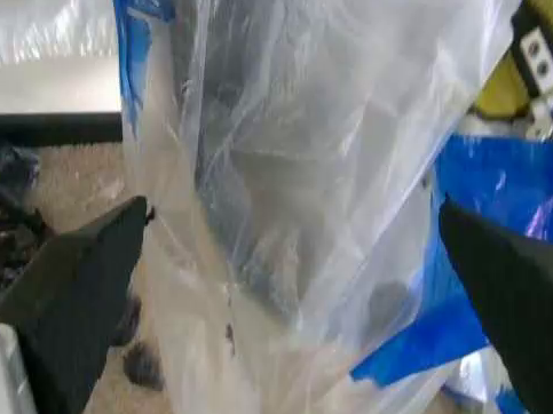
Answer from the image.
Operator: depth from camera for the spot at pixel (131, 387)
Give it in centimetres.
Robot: Approx. 44.6 cm.
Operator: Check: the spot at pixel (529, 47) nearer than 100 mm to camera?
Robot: No.
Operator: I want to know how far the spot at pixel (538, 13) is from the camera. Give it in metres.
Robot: Approx. 0.236 m.
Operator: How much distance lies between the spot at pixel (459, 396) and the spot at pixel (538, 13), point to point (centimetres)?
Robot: Approx. 63.4 cm.
